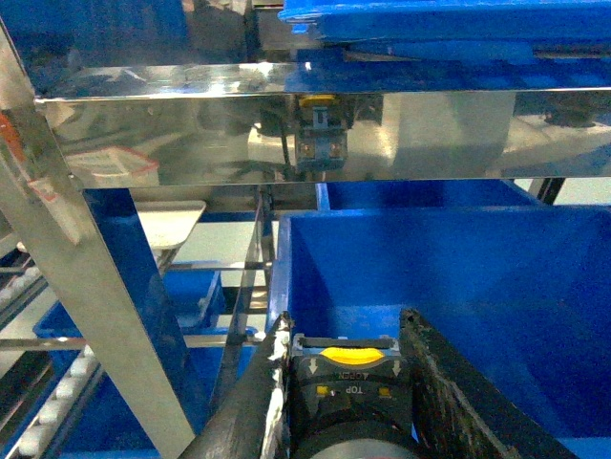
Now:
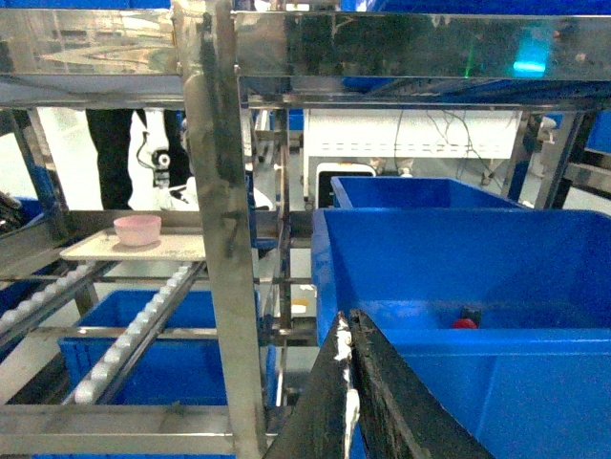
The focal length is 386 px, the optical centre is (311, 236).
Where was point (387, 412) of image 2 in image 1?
on the gripper
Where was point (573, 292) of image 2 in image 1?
[572, 292]
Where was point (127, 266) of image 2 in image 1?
hidden
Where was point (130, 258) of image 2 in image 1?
hidden
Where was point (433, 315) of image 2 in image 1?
hidden
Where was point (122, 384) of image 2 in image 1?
[77, 418]
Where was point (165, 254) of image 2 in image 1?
hidden
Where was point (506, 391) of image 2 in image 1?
out of view
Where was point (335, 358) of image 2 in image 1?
on the gripper
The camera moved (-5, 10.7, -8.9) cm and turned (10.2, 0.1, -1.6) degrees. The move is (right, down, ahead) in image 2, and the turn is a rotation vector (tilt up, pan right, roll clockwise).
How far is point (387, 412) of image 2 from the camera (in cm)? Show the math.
Same point in image 1: it moves with the camera, so can't triangulate
Depth by eye ≈ 7.0 cm
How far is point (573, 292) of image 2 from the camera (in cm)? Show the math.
Same point in image 1: (572, 292)
Lens distortion: small
With the camera's turn undone = (572, 292) rotated by (-10.2, -0.1, 1.6) degrees = (580, 372)
Shift in y = 372 - 292 = 80 px
Pixels from centre = 372 - 236 = 136 px
Depth = (focal length * move down - pixels from centre * move ahead) / shift = (386 * 10.7 - 136 * (-8.9)) / 80 = (4130.2 - (-1210.4)) / 80 = 5340.6 / 80 = 66.8 cm
